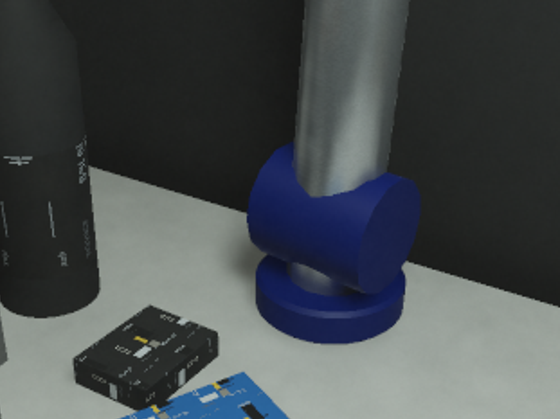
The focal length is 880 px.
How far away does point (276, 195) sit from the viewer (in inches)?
29.76

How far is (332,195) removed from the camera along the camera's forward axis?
0.731 m

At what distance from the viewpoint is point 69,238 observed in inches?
30.44

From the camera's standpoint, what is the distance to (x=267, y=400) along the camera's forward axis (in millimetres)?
672

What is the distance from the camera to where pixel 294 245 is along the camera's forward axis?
29.71 inches

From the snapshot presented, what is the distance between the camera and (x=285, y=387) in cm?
71.6

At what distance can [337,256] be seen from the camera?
2.383 feet

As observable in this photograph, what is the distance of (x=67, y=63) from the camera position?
0.717 m
